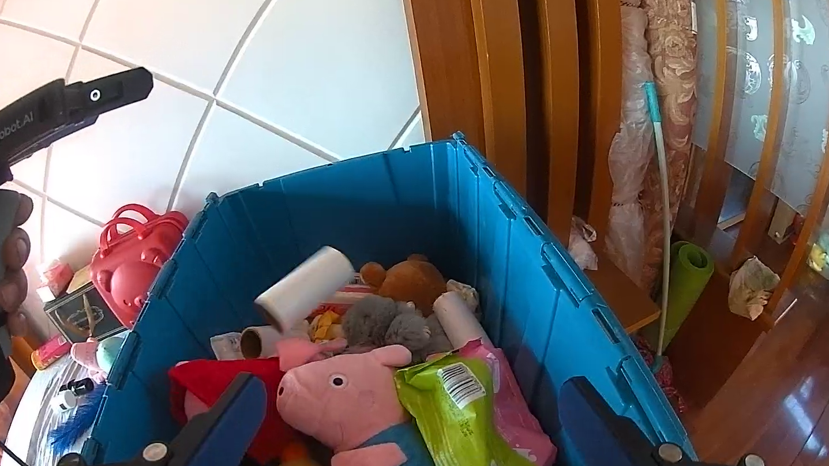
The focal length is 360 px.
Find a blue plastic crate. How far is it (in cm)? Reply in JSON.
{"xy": [436, 200], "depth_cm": 56.3}
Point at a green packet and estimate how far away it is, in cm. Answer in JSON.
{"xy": [446, 393], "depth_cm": 26.4}
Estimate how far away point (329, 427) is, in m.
0.246
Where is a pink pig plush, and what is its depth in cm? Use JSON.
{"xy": [344, 401], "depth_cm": 25.9}
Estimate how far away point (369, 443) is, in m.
0.247
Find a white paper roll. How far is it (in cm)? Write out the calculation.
Pixel: (327, 271)
Edge pixels: (293, 270), (318, 303)
Span in the image = √((318 − 293)² + (303 − 270)²) = 41 px
Real span ≈ 4.3 cm
Depth = focal length × real span ÷ span in the image = 360 × 4.3 ÷ 41 = 37.8 cm
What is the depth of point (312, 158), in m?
0.772
